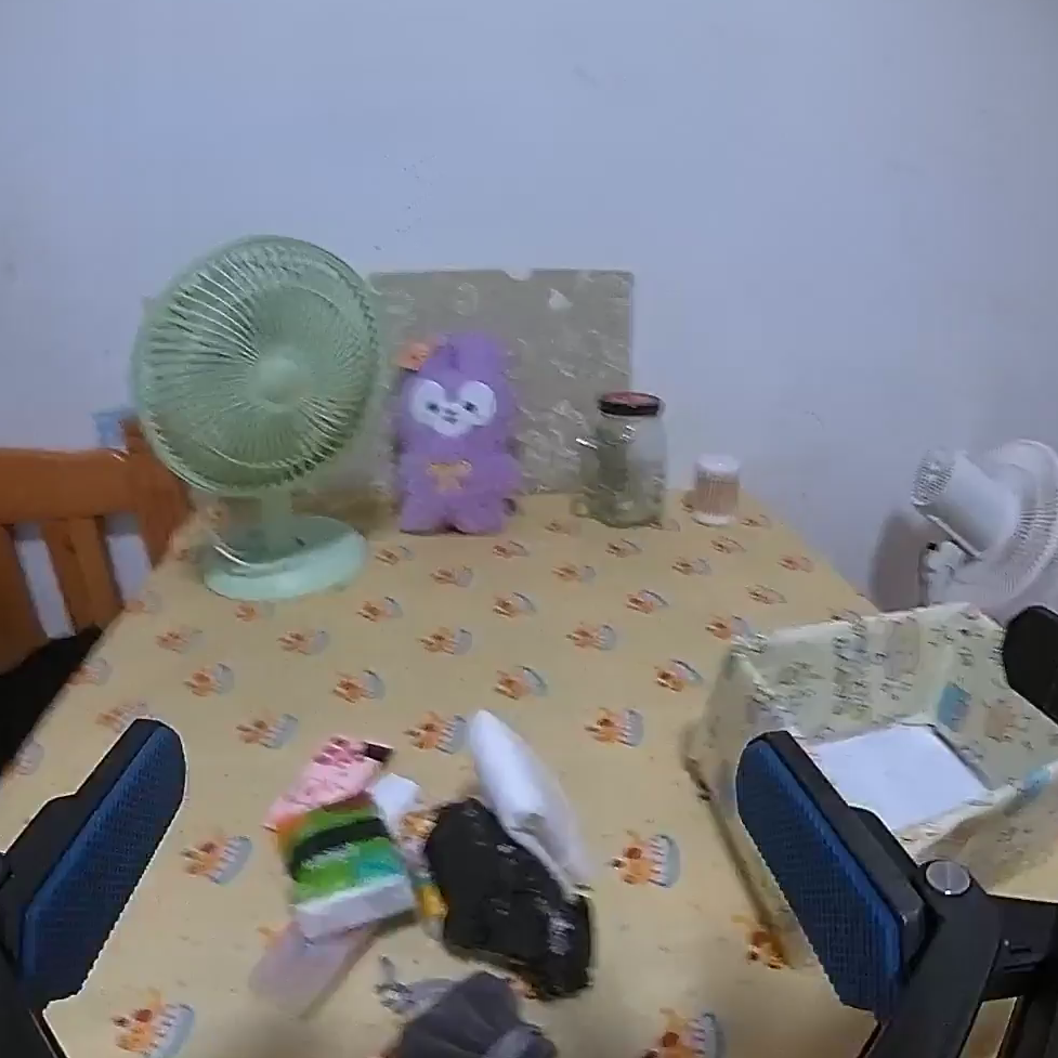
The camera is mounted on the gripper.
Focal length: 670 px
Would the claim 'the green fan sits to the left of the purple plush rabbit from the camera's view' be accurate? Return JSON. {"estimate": "yes"}
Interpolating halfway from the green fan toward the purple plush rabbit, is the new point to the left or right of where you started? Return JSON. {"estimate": "right"}
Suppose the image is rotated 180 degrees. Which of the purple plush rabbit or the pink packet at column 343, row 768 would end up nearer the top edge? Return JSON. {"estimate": "the pink packet"}
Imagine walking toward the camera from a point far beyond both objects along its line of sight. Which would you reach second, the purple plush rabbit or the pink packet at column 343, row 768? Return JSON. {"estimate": "the pink packet"}
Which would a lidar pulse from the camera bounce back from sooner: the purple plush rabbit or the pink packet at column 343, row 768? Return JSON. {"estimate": "the pink packet"}
